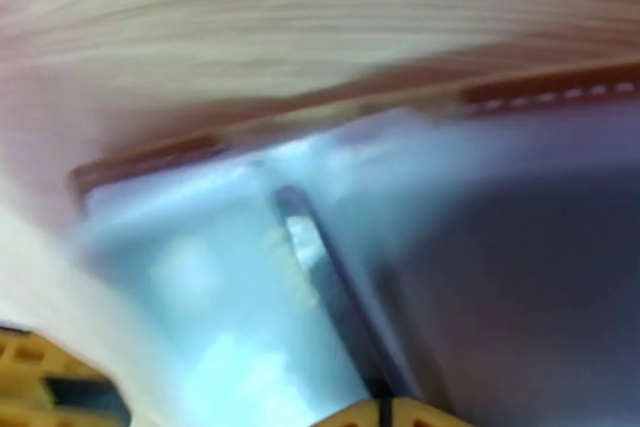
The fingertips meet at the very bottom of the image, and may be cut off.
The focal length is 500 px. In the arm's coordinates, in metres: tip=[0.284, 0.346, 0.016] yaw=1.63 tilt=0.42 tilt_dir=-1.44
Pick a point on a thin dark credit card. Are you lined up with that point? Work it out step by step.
Thin dark credit card: at (335, 296)
Where the gripper would land: (407, 388)
Offset right in the image ≈ -0.012 m
Offset up in the image ≈ 0.026 m
Image right, in the arm's axes = (cos(yaw), sin(yaw)) = (cos(1.63), sin(1.63)) = (-0.059, 0.998)
Image up, in the arm's axes = (-sin(yaw), cos(yaw)) = (-0.998, -0.059)
Move = offset right * image right + offset up * image up = -0.012 * (-0.059, 0.998) + 0.026 * (-0.998, -0.059) = (-0.025, -0.014) m
Target = tip + move = (0.284, 0.346) + (-0.025, -0.014) = (0.259, 0.332) m
Length of the move = sqrt((-0.025)^2 + (-0.014)^2) = 0.029 m
Lined up (within 0.02 m)? 0.029 >= 0.02, so no
